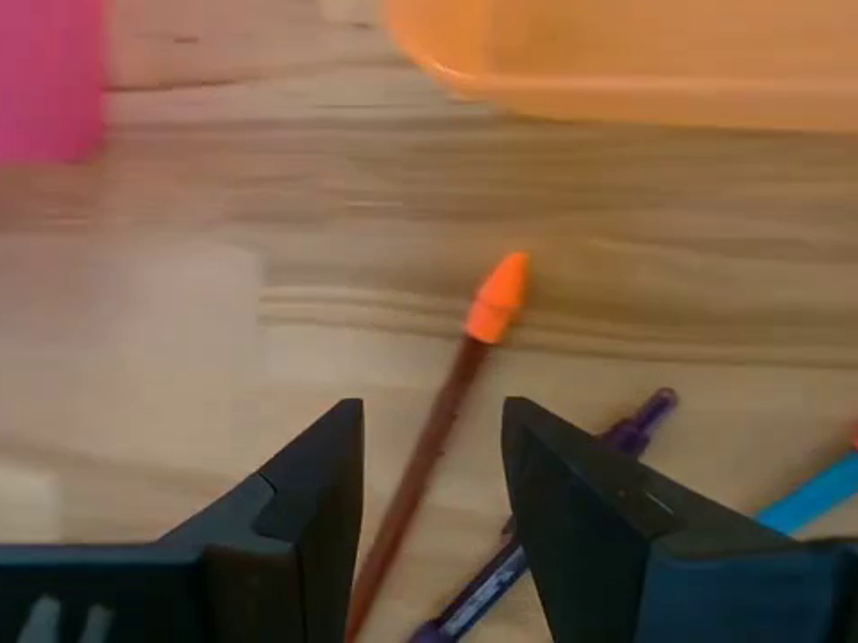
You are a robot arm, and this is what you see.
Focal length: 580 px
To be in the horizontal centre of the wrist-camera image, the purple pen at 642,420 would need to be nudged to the left.
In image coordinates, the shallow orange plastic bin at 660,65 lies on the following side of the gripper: right.
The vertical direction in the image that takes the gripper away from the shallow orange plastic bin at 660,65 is down.
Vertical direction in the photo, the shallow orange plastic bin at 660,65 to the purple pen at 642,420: down.
